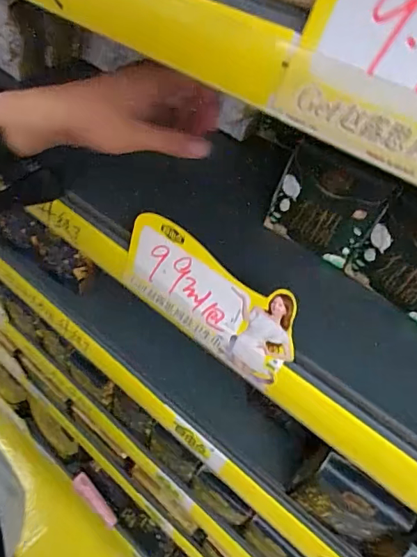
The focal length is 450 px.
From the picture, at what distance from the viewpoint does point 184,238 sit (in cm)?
38.9

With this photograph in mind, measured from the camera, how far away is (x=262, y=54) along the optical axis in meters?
0.232

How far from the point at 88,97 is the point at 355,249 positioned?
0.912ft

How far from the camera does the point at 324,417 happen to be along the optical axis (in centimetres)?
40.0

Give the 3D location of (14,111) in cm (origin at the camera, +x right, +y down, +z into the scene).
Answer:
(-15.7, -13.5, 32.9)

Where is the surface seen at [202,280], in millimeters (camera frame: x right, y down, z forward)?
(-10, -1, 404)

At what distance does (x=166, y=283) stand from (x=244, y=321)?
0.083 m

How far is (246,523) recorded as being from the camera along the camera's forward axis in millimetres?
701

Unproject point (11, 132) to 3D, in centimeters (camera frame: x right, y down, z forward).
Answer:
(-16.6, -12.3, 34.3)

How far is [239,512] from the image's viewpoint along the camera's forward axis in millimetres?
684

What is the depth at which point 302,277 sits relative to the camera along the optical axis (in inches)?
19.30

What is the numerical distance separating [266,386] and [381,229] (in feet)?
0.552

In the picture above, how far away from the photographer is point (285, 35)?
0.731ft

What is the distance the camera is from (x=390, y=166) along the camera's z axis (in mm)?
228

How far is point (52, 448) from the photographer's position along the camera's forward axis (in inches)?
46.44
